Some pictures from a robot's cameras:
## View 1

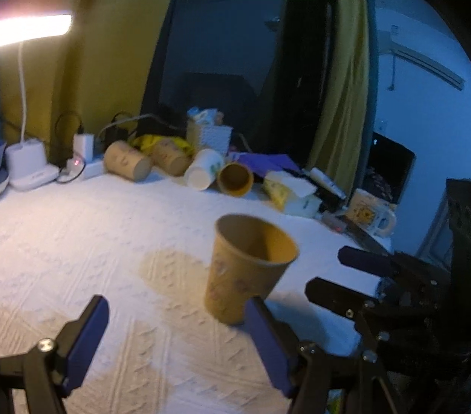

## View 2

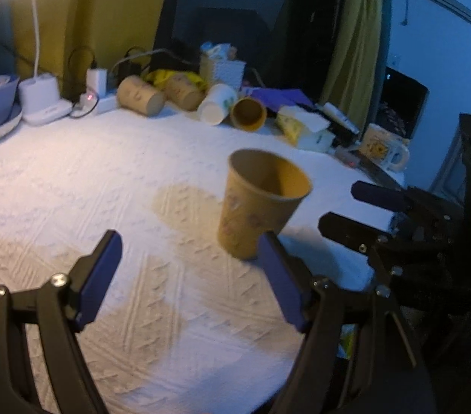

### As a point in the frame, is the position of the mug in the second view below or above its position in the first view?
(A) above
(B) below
A

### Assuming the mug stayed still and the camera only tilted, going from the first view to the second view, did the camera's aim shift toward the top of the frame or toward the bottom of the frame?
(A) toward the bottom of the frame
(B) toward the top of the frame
A

